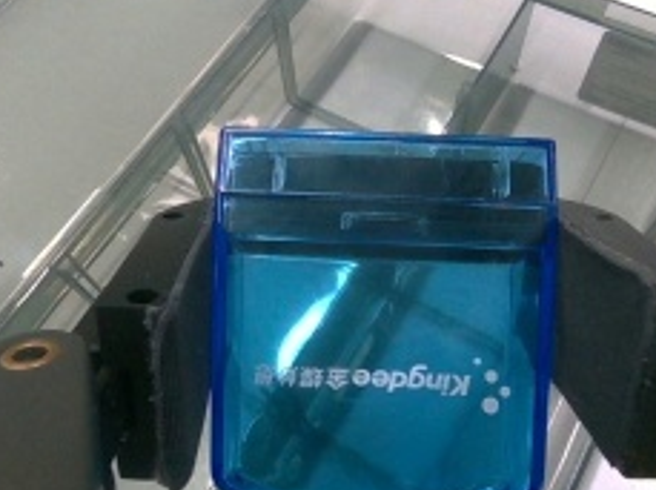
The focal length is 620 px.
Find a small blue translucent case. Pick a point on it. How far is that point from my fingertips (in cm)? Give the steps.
Where the fingertips would meet: pixel (365, 274), depth ≈ 10.8 cm
Small blue translucent case: pixel (385, 230), depth ≈ 8.5 cm
Ahead = object depth − fingertip depth = 8.5 − 10.8 = -2.3 cm
Right of the fingertips ≈ 0.2 cm
Down from the fingertips ≈ -0.5 cm
Straight-line distance = √(ahead² + right² + down²) = √((-2.3)² + 0.2² + (-0.5)²) = 2.4 cm
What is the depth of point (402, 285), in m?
0.085
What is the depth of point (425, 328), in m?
0.085
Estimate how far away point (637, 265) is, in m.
0.076
